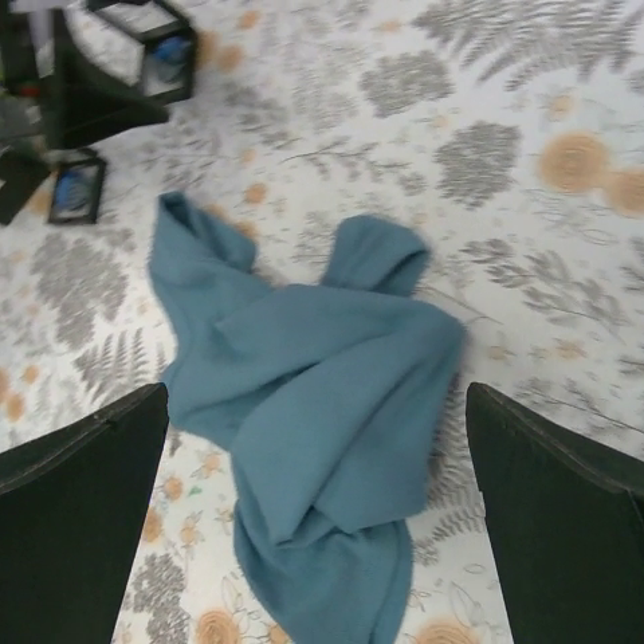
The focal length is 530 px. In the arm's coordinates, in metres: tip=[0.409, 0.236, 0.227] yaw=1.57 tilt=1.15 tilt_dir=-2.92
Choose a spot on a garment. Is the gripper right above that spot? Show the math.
Garment: at (321, 381)
Going straight down, the gripper lands at: (466, 424)
Gap right in the image ≈ -0.074 m
Gap up in the image ≈ 0.025 m
Image right, in the arm's axes = (cos(yaw), sin(yaw)) = (cos(1.57), sin(1.57)) = (0.001, 1.000)
Image up, in the arm's axes = (-sin(yaw), cos(yaw)) = (-1.000, 0.001)
Move = gap right × image right + gap up × image up = -0.074 × (0.001, 1.000) + 0.025 × (-1.000, 0.001) = (-0.025, -0.074) m
Target = tip + move = (0.409, 0.236) + (-0.025, -0.074) = (0.384, 0.162) m
Length of the move = √((-0.025)² + (-0.074)²) = 0.078 m
Lined up (within 0.02 m)? 0.078 ≥ 0.02, so no
